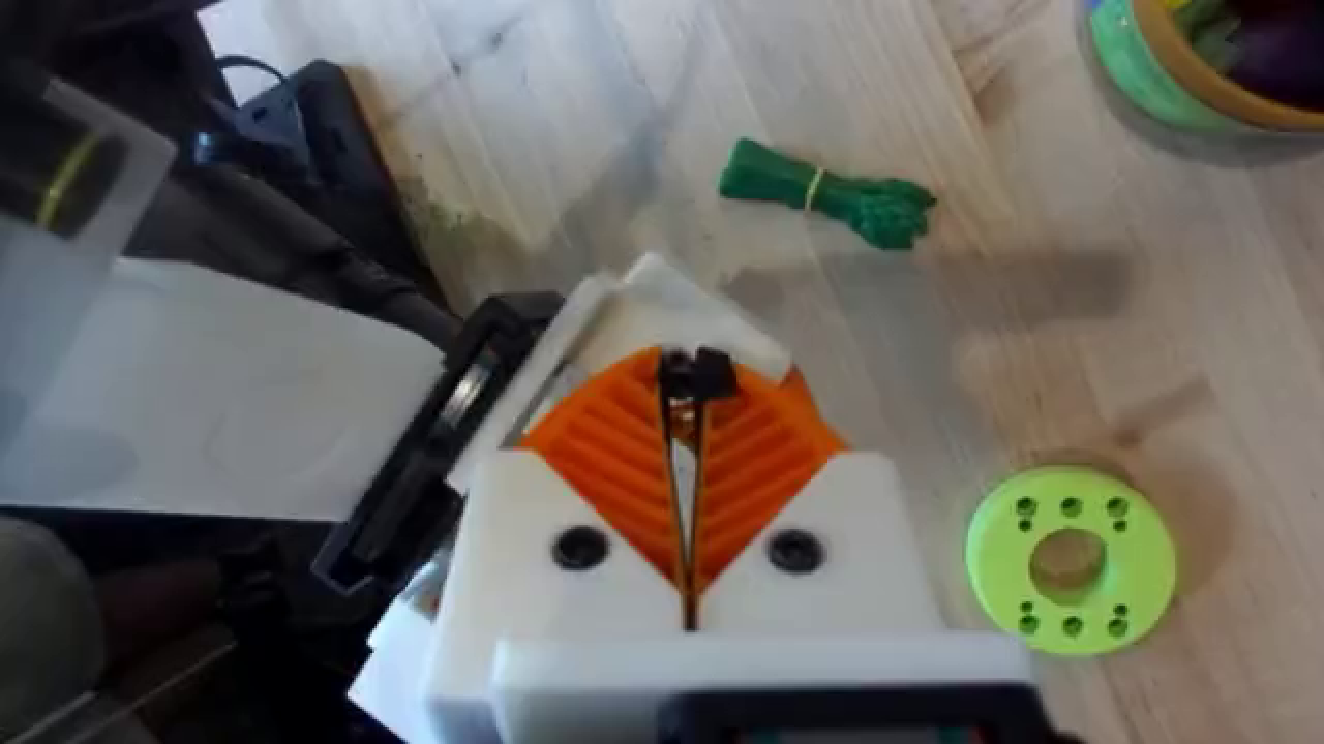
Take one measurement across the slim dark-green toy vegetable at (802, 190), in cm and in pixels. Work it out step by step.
Actual size ≈ 10.0 cm
Endpoints: (723, 170), (927, 222)
Size in the image = √((927 - 723)² + (222 - 170)²) = 211 px
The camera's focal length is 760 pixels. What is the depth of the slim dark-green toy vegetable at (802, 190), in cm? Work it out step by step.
Distance = focal length · actual size / size in the image = 760 · 10.0 / 211 = 36.0 cm
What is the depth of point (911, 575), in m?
0.13
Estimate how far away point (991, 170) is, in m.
0.37
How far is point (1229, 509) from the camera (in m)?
0.36
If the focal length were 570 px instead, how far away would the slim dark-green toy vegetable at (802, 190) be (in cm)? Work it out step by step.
Distance = focal length · actual size / size in the image = 570 · 10.0 / 211 = 27.0 cm
